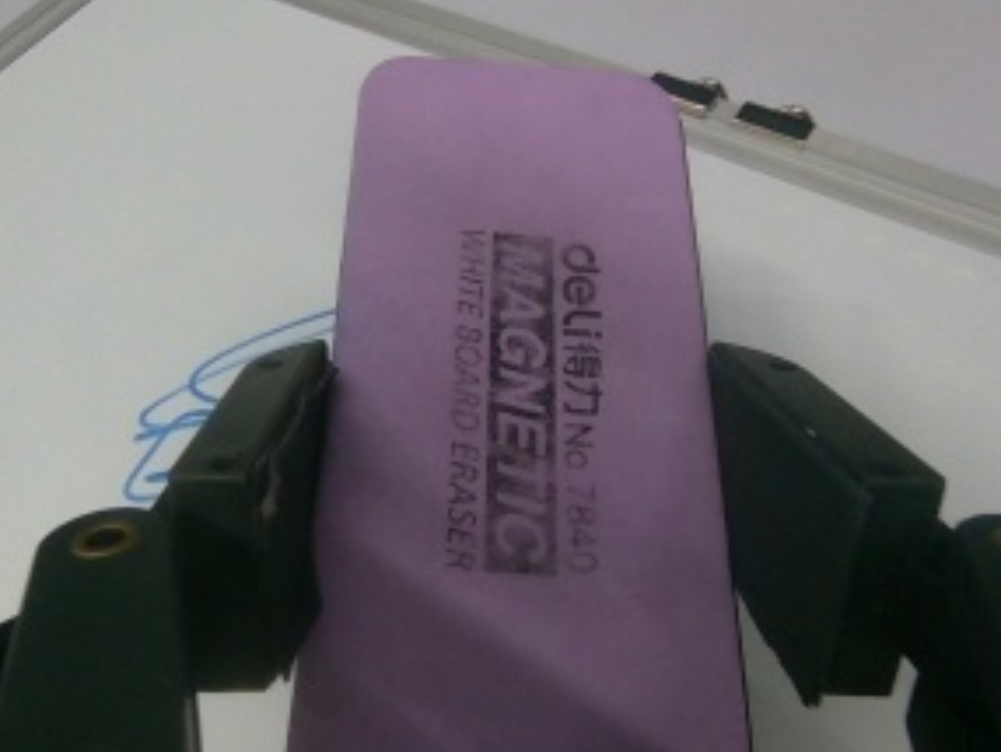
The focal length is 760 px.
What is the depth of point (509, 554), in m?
0.086
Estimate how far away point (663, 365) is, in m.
0.096
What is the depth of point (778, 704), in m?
0.129
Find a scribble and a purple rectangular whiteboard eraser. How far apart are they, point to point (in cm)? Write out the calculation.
Scribble: at (180, 407), depth ≈ 18.0 cm
Purple rectangular whiteboard eraser: at (519, 652), depth ≈ 8.2 cm
Offset in the image plane ≈ 7.3 cm
Depth offset = 18.0 - 8.2 = 9.8 cm
Distance = √(offset in the image plane² + depth offset²) = √(7.3² + 9.8²) = 12.2 cm
